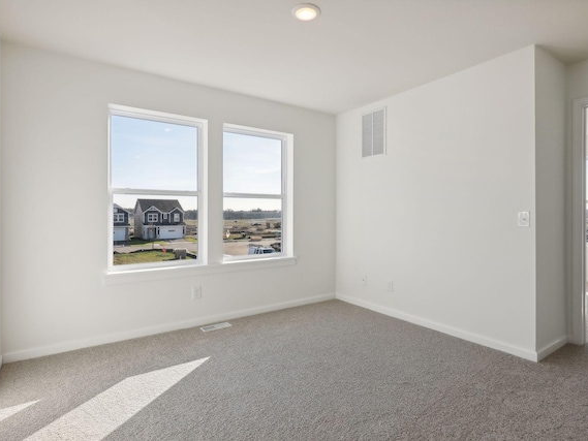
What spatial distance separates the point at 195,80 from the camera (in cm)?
359

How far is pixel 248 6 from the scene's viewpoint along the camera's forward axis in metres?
2.29

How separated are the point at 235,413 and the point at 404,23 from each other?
111 inches

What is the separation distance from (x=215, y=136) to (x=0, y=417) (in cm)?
284

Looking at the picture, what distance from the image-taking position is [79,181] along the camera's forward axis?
313cm

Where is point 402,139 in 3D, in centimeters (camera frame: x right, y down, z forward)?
(121, -90, 389)

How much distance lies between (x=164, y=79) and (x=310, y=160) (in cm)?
194

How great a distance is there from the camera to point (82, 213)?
10.3 feet

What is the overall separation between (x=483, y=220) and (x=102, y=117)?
11.7 ft

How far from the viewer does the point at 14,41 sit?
283 centimetres

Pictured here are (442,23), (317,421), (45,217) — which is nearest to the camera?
(317,421)

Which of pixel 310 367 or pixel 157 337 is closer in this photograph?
pixel 310 367

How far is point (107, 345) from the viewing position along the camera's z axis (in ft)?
10.5

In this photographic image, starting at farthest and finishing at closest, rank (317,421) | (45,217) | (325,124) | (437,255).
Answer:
1. (325,124)
2. (437,255)
3. (45,217)
4. (317,421)

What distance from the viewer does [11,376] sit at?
8.60ft

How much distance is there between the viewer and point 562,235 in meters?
3.10

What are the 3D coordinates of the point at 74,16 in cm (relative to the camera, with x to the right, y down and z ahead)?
(-150, -140, 246)

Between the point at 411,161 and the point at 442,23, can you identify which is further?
the point at 411,161

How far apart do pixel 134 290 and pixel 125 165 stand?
1.21 m

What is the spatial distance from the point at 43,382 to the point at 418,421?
8.33ft

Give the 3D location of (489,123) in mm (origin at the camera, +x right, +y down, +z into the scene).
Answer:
(1738, -863, 3072)

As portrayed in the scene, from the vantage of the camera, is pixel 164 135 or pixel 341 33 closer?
pixel 341 33

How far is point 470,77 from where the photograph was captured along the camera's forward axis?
3198 millimetres
